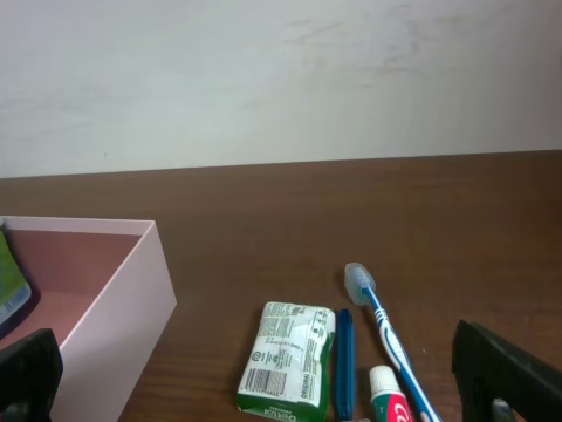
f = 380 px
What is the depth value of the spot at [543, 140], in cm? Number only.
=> 60.1
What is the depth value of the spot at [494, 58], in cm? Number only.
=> 54.3
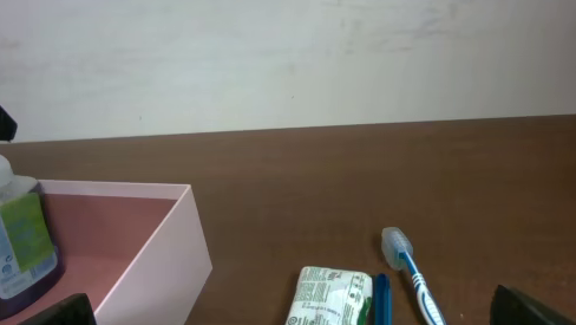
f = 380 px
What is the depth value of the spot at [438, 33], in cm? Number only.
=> 54.5
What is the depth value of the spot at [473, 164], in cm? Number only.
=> 47.8
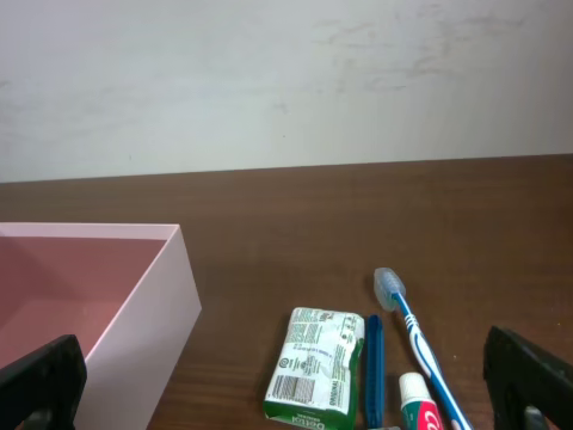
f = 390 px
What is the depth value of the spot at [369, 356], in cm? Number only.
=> 28.3
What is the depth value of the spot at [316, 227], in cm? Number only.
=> 46.6
